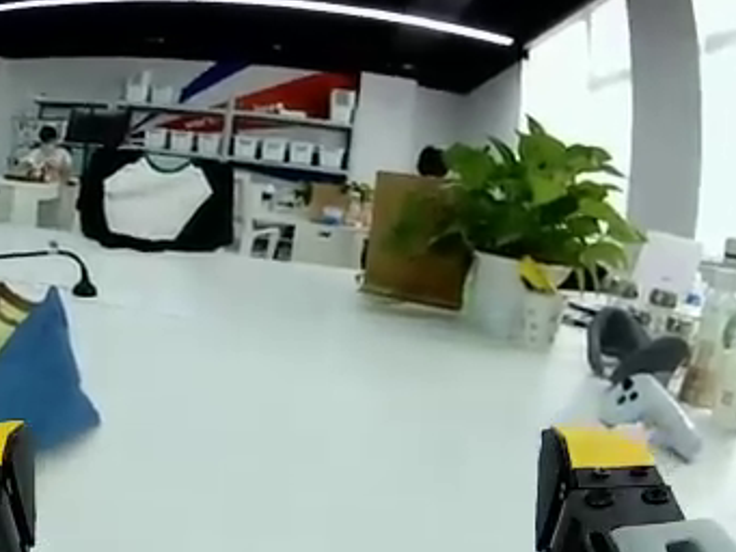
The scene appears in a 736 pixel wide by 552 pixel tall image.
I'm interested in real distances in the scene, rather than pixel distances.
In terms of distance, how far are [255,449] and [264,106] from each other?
532.9cm

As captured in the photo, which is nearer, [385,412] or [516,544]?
[516,544]

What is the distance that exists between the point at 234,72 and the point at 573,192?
5319mm

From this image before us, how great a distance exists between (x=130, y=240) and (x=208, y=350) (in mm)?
714

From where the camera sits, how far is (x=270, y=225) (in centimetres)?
301.8

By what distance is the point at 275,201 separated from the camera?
11.012 ft

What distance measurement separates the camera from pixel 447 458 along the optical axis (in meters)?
0.34

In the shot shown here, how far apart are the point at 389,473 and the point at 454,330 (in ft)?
1.47

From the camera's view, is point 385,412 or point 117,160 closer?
point 385,412

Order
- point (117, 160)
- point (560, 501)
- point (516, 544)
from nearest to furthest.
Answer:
point (560, 501), point (516, 544), point (117, 160)

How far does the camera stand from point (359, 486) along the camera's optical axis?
0.943 feet

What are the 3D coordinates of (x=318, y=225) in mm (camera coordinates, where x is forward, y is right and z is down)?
(3048, -334, -342)

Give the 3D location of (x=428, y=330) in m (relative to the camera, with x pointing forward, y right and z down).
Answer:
(0.720, 0.097, 0.088)

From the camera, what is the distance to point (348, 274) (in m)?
1.12

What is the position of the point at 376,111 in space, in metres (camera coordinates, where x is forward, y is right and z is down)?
(5.207, 0.142, -1.962)

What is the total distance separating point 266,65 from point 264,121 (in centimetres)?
76.4

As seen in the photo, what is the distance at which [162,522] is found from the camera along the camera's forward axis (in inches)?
8.13

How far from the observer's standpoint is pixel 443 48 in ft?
15.45

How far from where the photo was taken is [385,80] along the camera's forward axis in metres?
5.21

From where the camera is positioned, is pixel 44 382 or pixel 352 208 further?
pixel 352 208

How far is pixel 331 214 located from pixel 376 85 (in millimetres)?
2826

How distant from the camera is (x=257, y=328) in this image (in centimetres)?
59.5

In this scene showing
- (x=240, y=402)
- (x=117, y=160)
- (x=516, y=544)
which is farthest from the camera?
(x=117, y=160)
